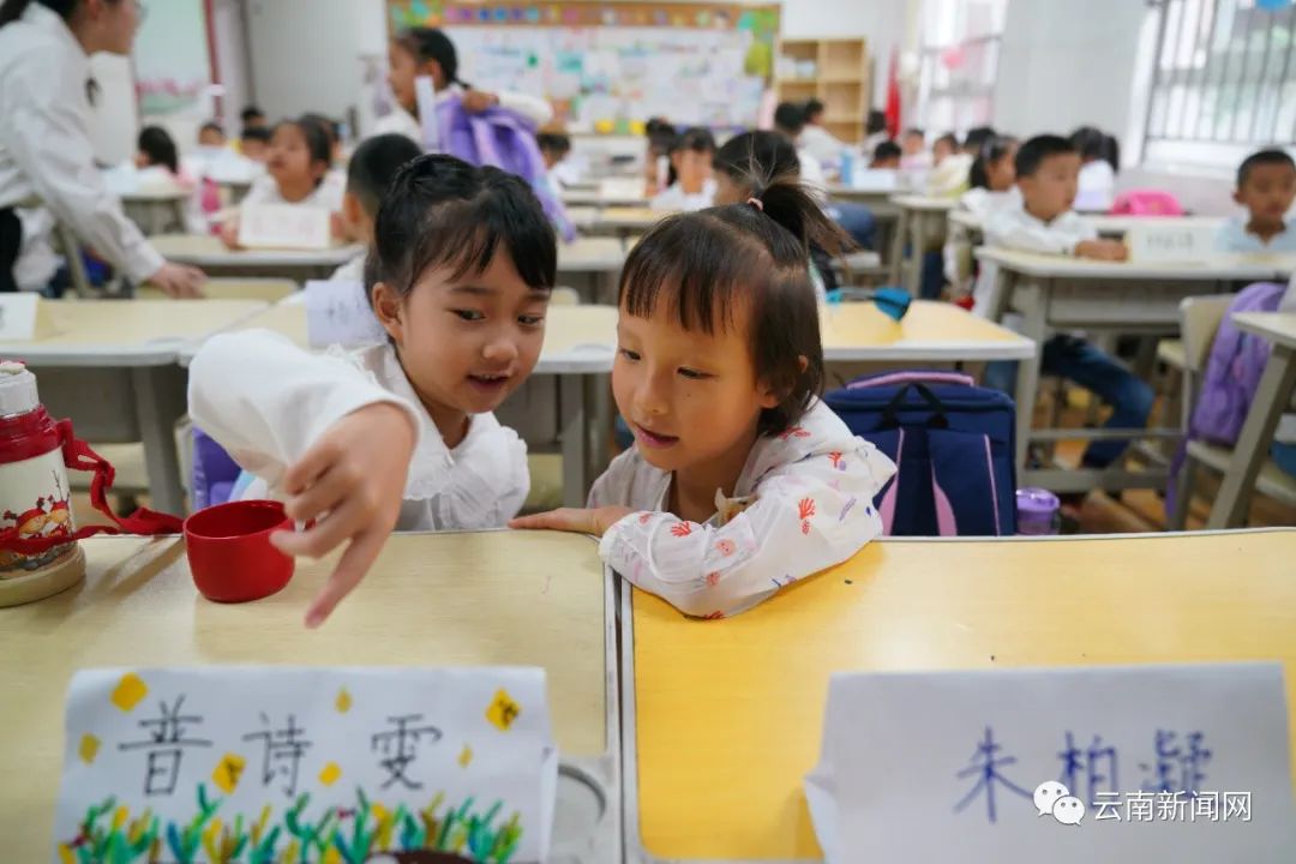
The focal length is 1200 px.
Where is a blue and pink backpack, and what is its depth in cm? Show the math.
Position in the image: (937, 451)
Edges: (870, 376), (1011, 534)
Size in the image = √((1011 - 870)² + (534 - 376)²) = 212 px
Physical size ≈ 35.2 cm
Distance from the camera = focal length · physical size / size in the image = 1200 · 35.2 / 212 = 199.2 cm
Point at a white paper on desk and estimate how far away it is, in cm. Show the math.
Position in the image: (1170, 243)
Edges: (1125, 244), (1215, 241)
Size in the image = √((1215 - 1125)² + (244 - 241)²) = 90 px
Physical size ≈ 25.2 cm
Distance from the camera = focal length · physical size / size in the image = 1200 · 25.2 / 90 = 336.0 cm
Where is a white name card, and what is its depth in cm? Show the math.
Position in the image: (285, 227)
Edges: (239, 226), (330, 228)
Size in the image = √((330 - 239)² + (228 - 226)²) = 91 px
Physical size ≈ 28.0 cm
Distance from the camera = focal length · physical size / size in the image = 1200 · 28.0 / 91 = 369.2 cm
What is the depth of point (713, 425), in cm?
150.0
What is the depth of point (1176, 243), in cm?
337.7
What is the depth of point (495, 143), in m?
3.53
